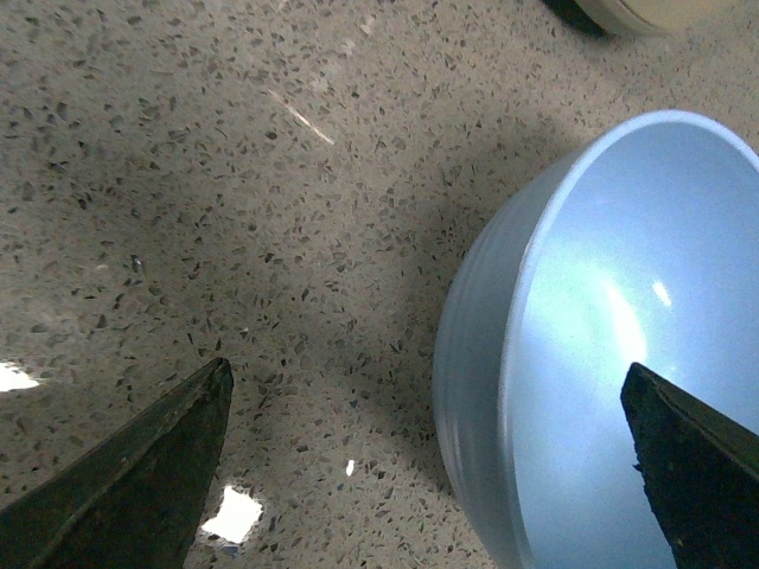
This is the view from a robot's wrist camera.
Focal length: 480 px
Prompt: Sideways, where's the bowl at (617, 321) compared to the fingertips in centimeters?
Response: Right: 8.0 cm.

Prompt: Can you tell how far the bowl at (617, 321) is from the camera in centimeters?
Response: 17.8 cm.

